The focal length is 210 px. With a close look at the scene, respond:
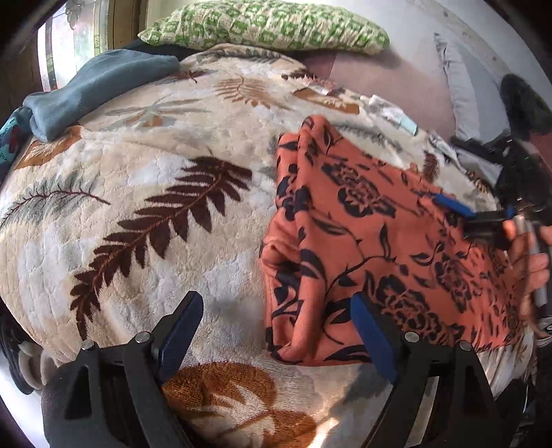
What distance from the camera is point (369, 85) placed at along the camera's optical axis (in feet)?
1.451

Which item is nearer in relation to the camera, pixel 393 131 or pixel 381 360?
pixel 381 360

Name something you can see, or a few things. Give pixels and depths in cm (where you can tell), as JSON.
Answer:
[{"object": "leaf-patterned blanket", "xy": [145, 220], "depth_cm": 14.2}, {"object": "green patterned pillow", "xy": [269, 24]}, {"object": "grey pillow", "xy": [462, 86]}, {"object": "folded blue-grey cloth", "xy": [96, 82]}]

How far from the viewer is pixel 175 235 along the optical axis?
144mm

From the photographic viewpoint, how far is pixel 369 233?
159 millimetres

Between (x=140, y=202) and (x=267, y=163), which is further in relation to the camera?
(x=267, y=163)

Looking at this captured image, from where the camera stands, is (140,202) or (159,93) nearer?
(140,202)

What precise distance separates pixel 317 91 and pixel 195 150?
37.5cm

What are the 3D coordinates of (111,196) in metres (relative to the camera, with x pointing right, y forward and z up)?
(-0.145, 0.144, 0.036)

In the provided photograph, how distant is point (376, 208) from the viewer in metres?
0.178

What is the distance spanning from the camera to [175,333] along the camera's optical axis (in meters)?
0.074

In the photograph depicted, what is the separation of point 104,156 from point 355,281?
0.271m

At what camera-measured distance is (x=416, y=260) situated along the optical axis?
0.542 feet

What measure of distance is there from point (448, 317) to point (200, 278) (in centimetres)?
21.2

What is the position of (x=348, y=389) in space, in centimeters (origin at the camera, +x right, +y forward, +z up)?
(5.4, 11.9, -11.3)

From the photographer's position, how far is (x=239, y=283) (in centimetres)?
14.1

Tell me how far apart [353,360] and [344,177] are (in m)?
0.156

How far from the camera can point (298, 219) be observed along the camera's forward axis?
14.0 cm
